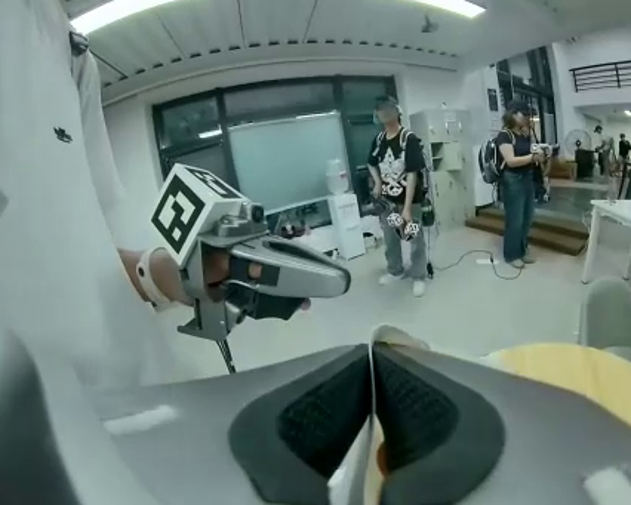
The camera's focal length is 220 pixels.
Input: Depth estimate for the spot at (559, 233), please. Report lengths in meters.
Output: 1.690 meters.
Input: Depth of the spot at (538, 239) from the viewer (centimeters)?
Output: It's roughly 181.1 centimeters from the lens.
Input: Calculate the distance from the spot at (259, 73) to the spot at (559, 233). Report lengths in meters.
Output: I'd say 4.425 meters.
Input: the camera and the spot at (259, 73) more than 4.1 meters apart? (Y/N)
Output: N
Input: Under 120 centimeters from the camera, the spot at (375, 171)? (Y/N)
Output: N
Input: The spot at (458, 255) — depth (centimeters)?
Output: 228.1 centimeters from the camera.
